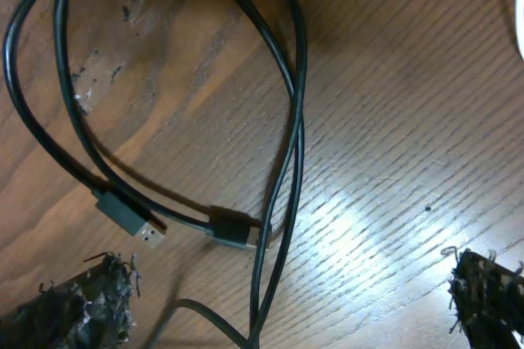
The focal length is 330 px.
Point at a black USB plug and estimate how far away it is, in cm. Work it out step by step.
Pixel: (137, 222)
Edges: (95, 196), (163, 238)
Apparent size = sqrt((163 - 95)^2 + (238 - 196)^2) = 80 px
Real size ≈ 4.3 cm
Distance = focal length * real size / apparent size = 330 * 4.3 / 80 = 17.7 cm
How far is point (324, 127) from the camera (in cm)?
15.6
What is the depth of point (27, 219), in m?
0.19
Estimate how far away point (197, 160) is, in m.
0.17
